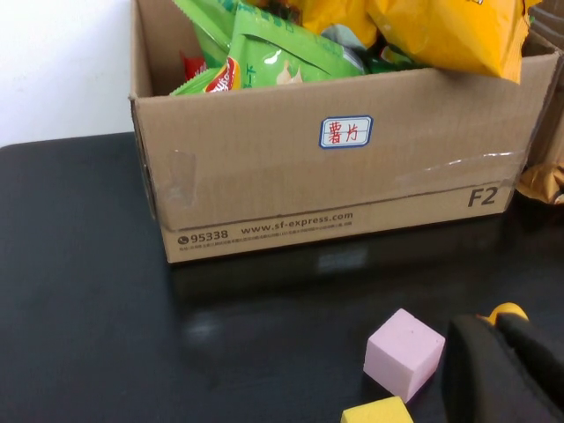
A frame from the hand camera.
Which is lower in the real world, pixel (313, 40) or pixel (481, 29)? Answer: pixel (313, 40)
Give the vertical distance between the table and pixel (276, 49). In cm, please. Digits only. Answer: 17.0
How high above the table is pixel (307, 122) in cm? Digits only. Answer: 13.0
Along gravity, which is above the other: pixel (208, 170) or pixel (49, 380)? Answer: pixel (208, 170)
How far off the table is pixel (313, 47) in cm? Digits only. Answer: 16.3
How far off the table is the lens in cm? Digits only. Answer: 31.9
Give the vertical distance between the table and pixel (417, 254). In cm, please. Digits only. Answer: 0.0
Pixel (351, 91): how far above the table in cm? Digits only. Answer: 15.0
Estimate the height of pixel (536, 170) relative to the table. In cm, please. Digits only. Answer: 2.1
